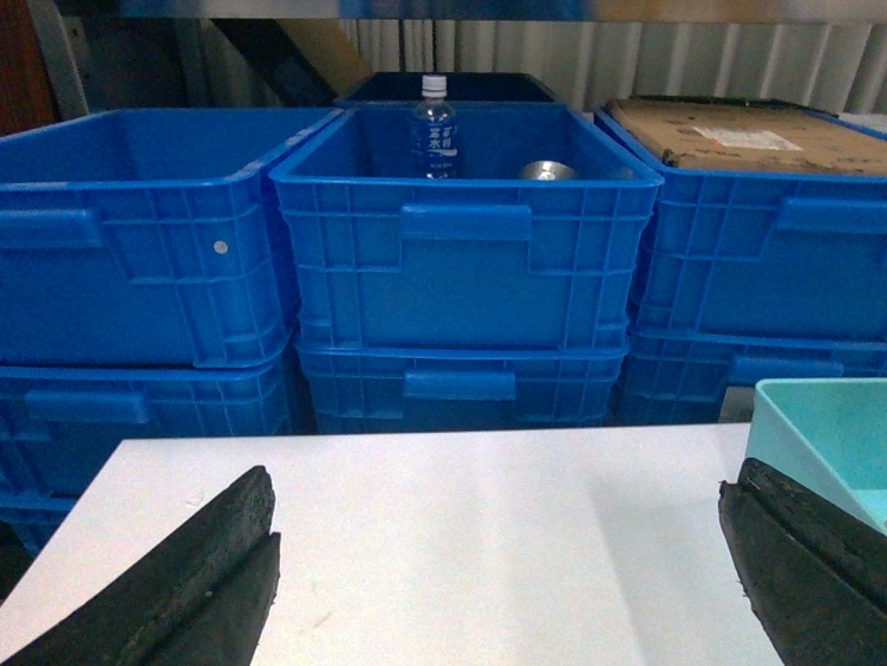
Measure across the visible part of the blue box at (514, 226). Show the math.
True size ≈ 29.2 cm
Opposite edges: (288, 224), (641, 228)
Size in the image = sqrt((641 - 288)^2 + (228 - 224)^2) = 353 px
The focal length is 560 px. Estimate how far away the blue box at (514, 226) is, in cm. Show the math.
Distance from the camera = focal length * true size / size in the image = 560 * 29.2 / 353 = 46.3 cm
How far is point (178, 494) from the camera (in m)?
0.439
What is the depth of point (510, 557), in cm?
38.8
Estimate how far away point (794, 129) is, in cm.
70.9
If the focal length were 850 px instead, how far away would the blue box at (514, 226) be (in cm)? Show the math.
Distance from the camera = focal length * true size / size in the image = 850 * 29.2 / 353 = 70.3 cm
